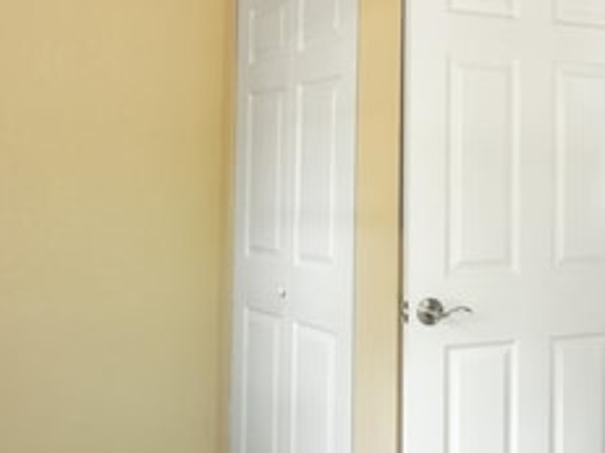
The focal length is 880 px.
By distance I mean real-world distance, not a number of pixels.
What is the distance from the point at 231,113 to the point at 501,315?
154 cm

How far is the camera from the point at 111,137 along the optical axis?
3429 mm

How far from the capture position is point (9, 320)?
10.8 feet

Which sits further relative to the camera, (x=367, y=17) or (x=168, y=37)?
(x=168, y=37)

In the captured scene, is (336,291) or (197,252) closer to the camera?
(336,291)

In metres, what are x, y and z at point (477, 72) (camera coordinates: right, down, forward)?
(0.49, -0.43, 2.40)

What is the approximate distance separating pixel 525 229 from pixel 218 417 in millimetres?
1687

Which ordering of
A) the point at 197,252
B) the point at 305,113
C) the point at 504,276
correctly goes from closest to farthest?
the point at 504,276
the point at 305,113
the point at 197,252

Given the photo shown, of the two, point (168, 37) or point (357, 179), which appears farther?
point (168, 37)

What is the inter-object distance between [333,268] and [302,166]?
39 centimetres

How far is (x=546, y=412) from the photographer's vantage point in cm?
248

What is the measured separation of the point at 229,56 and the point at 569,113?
1.56 metres

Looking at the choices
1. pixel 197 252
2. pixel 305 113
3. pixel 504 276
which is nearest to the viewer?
pixel 504 276

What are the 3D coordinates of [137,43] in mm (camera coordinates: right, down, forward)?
(-600, -696, 3462)

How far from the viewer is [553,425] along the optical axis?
2.49m

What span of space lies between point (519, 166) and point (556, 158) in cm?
12

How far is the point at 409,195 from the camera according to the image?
2.38 meters

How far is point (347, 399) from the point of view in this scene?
276cm

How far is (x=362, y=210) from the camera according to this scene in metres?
2.66

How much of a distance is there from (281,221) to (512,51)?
3.56 ft

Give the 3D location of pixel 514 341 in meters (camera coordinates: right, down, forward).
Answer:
(0.60, 0.33, 2.45)

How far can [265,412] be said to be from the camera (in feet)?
10.7

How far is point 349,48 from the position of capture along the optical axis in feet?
8.94
